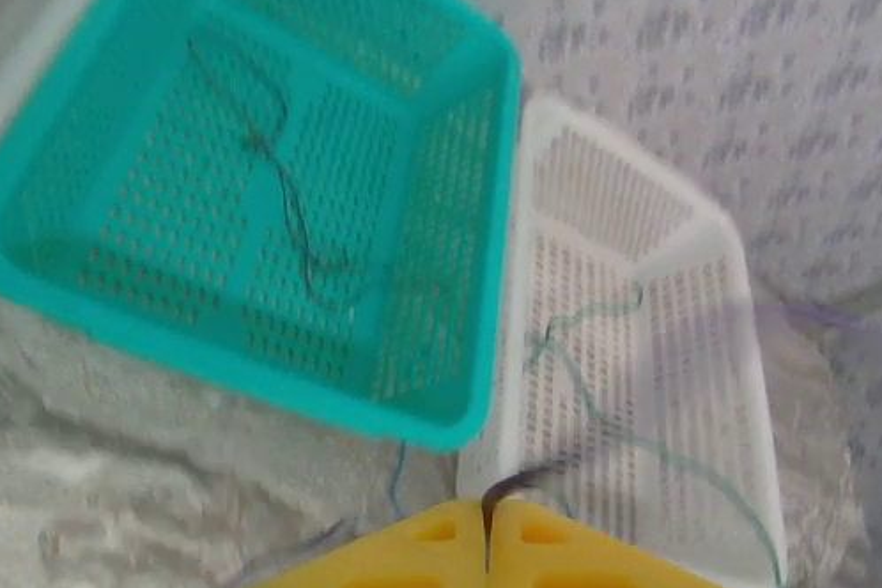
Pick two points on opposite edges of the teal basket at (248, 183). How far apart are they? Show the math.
True size ≈ 26.2 cm
Opposite edges: (70, 39), (497, 311)
Size in pixels = √((497 - 70)² + (311 - 39)²) = 506 px
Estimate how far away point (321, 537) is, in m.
0.41
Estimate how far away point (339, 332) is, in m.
0.47
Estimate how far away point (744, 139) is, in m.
0.71
